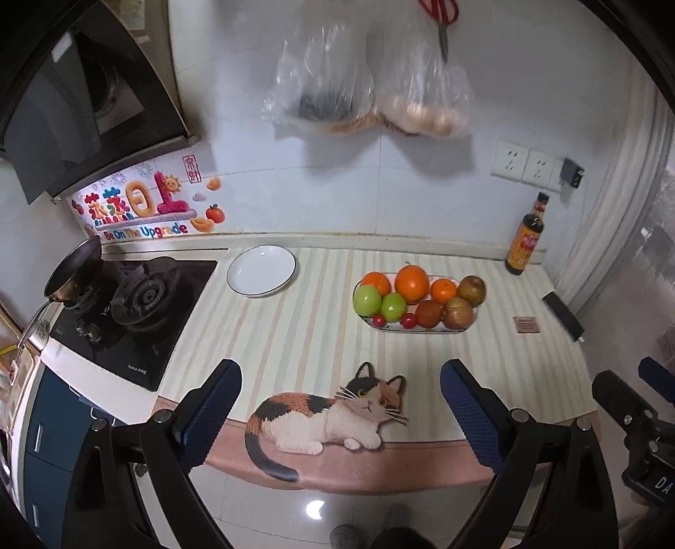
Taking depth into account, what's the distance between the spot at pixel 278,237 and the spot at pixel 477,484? 73.3 cm.
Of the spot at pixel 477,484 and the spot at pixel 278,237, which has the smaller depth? The spot at pixel 477,484.
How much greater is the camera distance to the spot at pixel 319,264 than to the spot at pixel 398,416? 26.1 cm.
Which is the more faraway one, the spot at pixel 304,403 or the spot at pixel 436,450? The spot at pixel 304,403.
